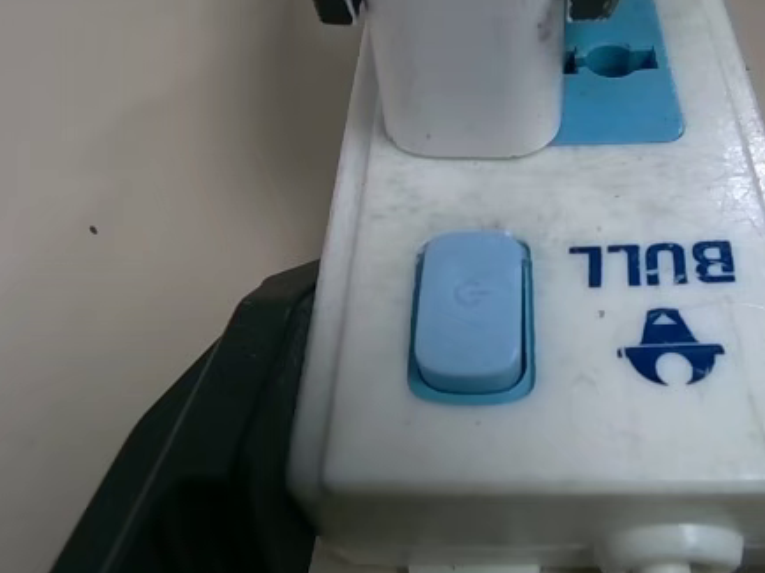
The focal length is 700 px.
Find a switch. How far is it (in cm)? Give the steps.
Location: (471, 319)
Edge pixels: (412, 308), (528, 316)
Size in pixels = √((528 - 412)² + (316 - 308)²) = 116 px
Actual size ≈ 1.2 cm
Depth = focal length · actual size / size in pixels = 700 · 1.2 / 116 = 7.2 cm
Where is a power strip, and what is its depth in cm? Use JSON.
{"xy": [573, 330], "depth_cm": 7.4}
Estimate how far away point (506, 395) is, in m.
0.070
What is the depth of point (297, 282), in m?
0.088
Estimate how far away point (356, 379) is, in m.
0.070
